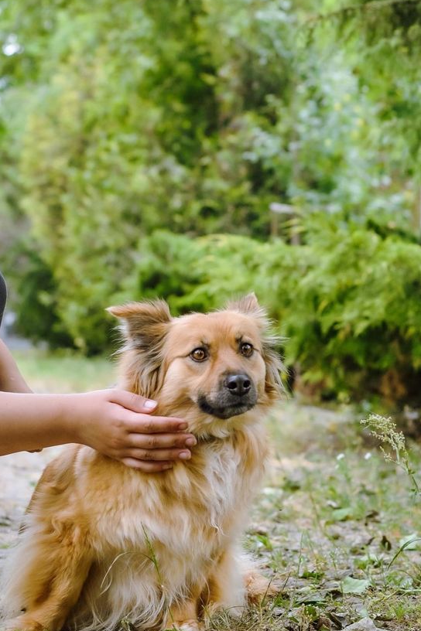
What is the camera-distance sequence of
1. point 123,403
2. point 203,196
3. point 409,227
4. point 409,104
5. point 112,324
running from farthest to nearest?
point 112,324, point 203,196, point 409,227, point 409,104, point 123,403

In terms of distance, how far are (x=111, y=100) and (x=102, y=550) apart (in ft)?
46.3

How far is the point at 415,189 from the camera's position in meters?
7.58

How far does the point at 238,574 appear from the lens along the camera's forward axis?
3.05 metres

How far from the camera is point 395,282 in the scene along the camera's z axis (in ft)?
19.3

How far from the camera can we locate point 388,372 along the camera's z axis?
272 inches

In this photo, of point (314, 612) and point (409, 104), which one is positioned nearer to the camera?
point (314, 612)

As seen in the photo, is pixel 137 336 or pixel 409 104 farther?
pixel 409 104

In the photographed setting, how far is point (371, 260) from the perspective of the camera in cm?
607

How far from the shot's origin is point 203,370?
9.51ft

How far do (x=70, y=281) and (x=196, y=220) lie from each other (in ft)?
16.4

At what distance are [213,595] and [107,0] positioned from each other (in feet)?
39.5

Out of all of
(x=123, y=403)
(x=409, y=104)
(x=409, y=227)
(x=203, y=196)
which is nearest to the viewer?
(x=123, y=403)

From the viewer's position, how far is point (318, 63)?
1204 cm

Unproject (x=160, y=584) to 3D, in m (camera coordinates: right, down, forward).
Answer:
(-0.17, 0.90, 2.84)

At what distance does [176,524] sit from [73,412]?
537 millimetres

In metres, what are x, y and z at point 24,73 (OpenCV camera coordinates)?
(-3.12, -4.05, 14.51)

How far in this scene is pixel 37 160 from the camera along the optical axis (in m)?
18.9

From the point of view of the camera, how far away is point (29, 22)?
13.2 metres

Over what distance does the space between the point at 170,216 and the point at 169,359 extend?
38.0 ft

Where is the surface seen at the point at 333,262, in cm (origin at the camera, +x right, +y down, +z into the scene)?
(89, -38, 622)

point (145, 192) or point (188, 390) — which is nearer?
point (188, 390)

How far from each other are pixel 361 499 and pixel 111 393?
8.39 ft
